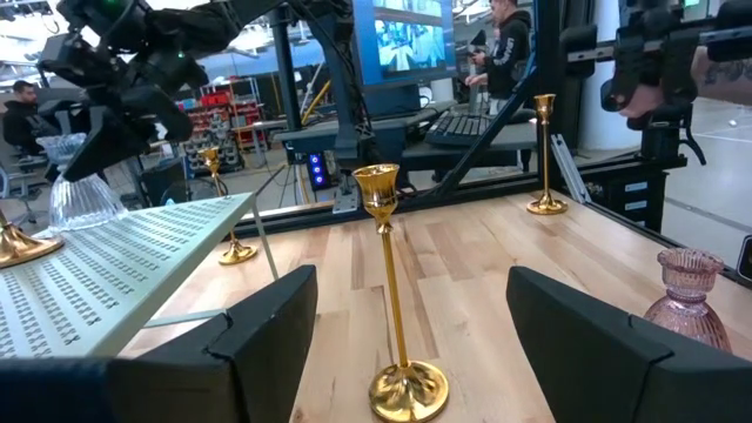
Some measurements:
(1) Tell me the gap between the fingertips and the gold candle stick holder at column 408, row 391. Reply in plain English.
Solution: From the fingertips, the distance to the gold candle stick holder at column 408, row 391 comes to 8.2 inches.
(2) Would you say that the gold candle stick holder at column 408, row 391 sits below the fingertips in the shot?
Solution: Yes.
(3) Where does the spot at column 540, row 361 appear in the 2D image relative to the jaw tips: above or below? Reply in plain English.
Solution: The spot at column 540, row 361 appears below the jaw tips in the 2D image.
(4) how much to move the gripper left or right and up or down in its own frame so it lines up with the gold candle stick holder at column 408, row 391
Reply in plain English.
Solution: To line the gripper up with the gold candle stick holder at column 408, row 391 in its own frame, it should move 0.4 inches to the right and 6.5 inches down.
